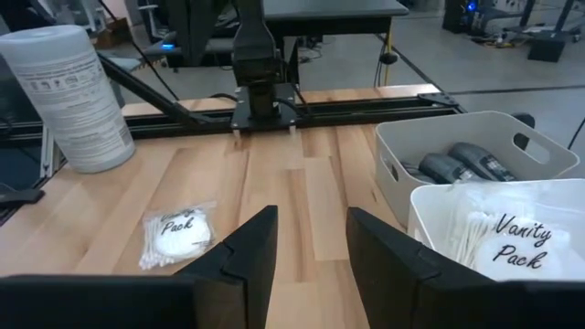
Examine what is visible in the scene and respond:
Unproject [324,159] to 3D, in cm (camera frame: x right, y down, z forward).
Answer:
(5.6, -1.2, 48.8)

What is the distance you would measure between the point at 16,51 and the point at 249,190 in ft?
1.155

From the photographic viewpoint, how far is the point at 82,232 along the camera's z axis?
0.387m

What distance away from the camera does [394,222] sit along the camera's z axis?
0.368m

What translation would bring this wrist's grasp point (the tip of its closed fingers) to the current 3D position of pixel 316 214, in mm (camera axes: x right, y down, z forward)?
(24, 44, 279)

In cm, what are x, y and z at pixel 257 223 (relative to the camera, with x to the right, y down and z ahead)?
(-1.0, 1.7, 8.7)

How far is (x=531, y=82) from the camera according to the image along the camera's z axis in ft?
9.384

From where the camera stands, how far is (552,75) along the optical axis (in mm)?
2969

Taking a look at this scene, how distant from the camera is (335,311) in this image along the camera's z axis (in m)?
0.282

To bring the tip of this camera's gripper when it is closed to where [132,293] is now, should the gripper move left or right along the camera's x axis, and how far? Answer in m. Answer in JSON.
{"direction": "left", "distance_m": 0.029}

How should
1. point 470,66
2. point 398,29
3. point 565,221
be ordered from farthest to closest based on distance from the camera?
1. point 398,29
2. point 470,66
3. point 565,221

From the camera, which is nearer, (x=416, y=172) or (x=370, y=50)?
(x=416, y=172)

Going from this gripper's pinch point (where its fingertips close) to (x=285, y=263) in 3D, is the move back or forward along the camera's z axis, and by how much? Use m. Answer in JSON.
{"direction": "forward", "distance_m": 0.220}

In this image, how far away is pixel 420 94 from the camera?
62.1 cm

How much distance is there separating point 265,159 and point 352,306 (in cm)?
27.9

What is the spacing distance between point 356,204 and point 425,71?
3.389 m

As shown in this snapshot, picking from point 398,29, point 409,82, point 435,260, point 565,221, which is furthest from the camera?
point 398,29

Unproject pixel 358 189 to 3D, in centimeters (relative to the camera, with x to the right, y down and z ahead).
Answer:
(9.8, 3.3, 42.3)

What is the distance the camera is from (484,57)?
3535mm

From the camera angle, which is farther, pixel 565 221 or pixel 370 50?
pixel 370 50

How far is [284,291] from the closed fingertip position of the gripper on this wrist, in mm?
222

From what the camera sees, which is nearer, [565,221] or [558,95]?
[565,221]

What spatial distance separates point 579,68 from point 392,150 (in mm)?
4000

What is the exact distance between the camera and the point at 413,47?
158.77 inches

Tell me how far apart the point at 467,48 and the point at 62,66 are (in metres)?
4.551

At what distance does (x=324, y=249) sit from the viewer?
1.122 ft

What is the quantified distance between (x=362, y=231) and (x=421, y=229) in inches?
7.80
